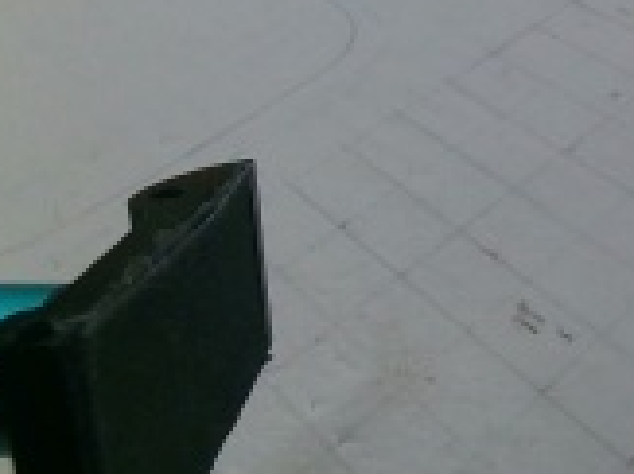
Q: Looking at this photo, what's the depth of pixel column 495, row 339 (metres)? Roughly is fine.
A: Approx. 0.19 m.
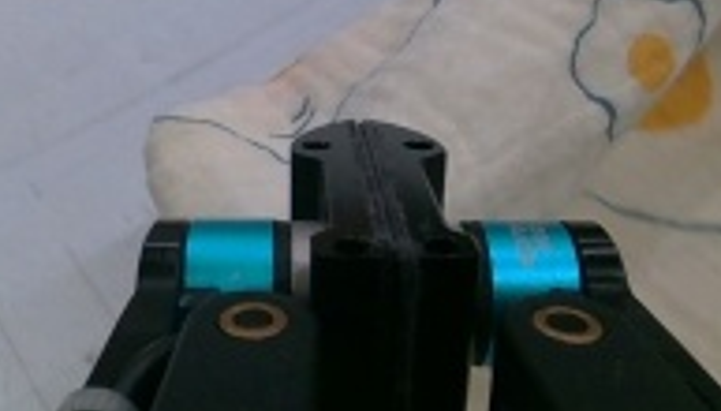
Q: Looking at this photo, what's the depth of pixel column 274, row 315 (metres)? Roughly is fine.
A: Approx. 0.07 m.
